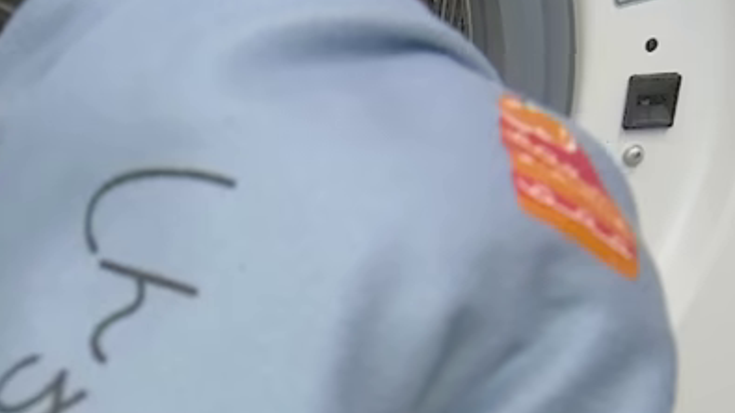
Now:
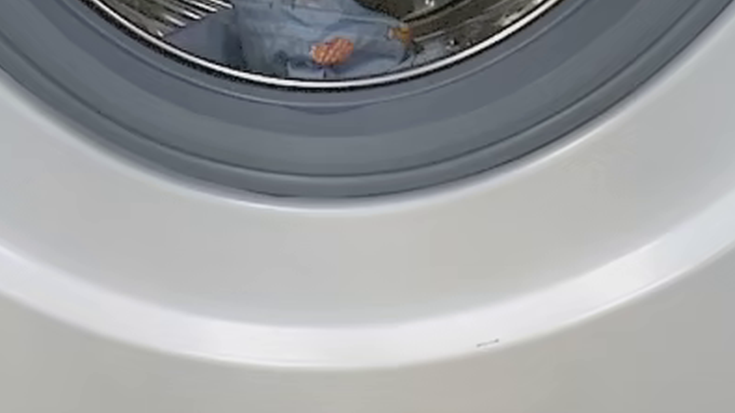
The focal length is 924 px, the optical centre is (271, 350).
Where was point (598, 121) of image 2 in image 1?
hidden
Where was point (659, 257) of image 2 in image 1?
out of view
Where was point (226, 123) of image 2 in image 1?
out of view
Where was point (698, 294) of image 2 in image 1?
out of view
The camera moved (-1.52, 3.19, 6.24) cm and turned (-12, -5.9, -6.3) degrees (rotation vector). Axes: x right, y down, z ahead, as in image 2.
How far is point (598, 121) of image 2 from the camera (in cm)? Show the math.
In image 1: hidden, so can't triangulate
Estimated depth: about 35.2 cm
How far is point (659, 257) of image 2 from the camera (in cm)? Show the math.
In image 1: out of view, so can't triangulate
Estimated depth: about 37.9 cm
